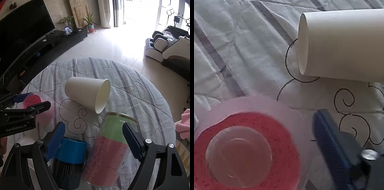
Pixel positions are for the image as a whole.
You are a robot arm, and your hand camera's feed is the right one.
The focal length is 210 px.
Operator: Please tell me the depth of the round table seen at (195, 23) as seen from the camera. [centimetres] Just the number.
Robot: 17.6
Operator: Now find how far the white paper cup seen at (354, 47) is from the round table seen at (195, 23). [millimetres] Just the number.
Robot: 143
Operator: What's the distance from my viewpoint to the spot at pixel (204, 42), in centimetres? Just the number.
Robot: 17.5
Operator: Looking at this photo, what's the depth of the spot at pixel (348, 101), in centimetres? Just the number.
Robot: 19.8
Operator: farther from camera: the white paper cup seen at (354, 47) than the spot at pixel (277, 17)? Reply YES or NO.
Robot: NO
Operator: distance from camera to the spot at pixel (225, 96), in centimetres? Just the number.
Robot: 17.0
